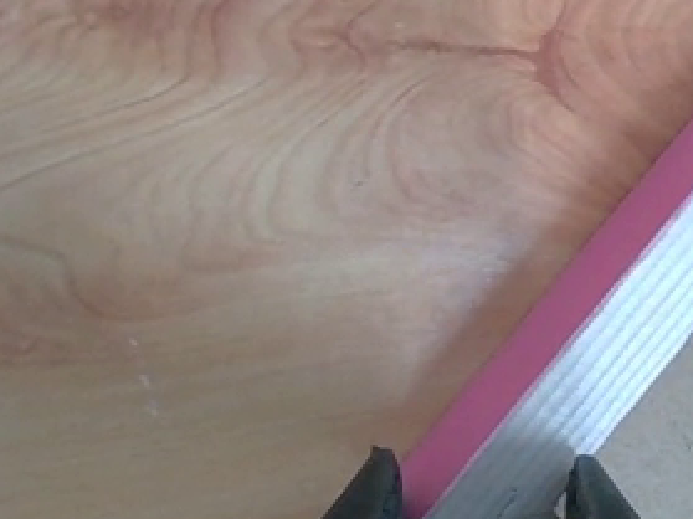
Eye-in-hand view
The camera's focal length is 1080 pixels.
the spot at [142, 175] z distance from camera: 149 mm
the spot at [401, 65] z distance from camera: 156 mm
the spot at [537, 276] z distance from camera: 162 mm
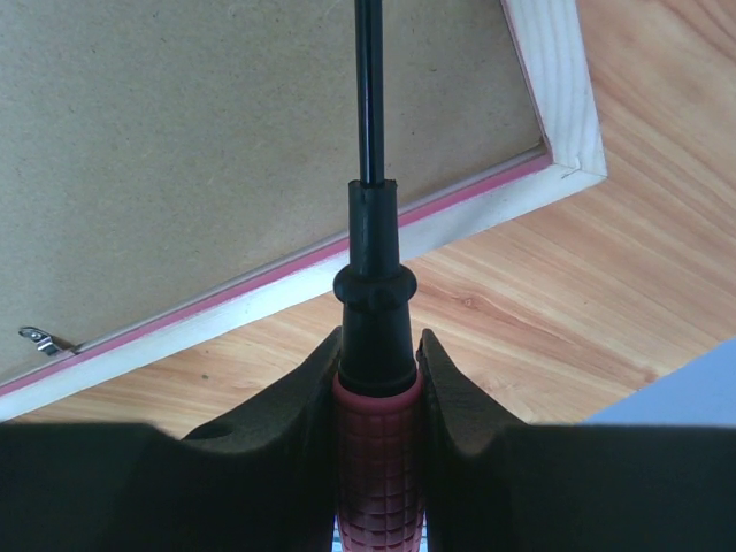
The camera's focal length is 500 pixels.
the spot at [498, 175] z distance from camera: 153 mm
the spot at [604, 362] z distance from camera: 255 mm
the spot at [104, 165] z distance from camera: 144 mm
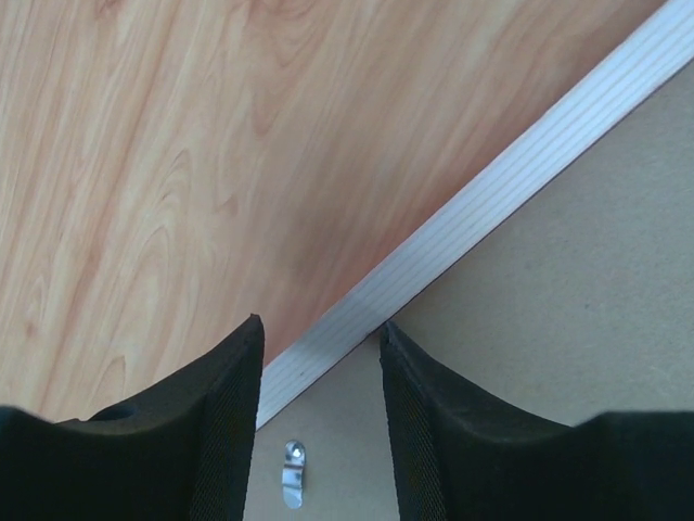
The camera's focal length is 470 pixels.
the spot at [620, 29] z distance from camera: 134 mm
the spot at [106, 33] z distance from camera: 179 mm
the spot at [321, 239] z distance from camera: 167 mm
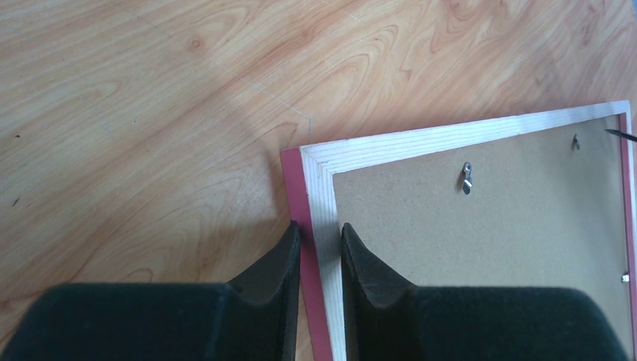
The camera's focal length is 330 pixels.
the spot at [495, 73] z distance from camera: 251 mm
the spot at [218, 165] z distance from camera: 136 mm
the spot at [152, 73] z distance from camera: 122 mm
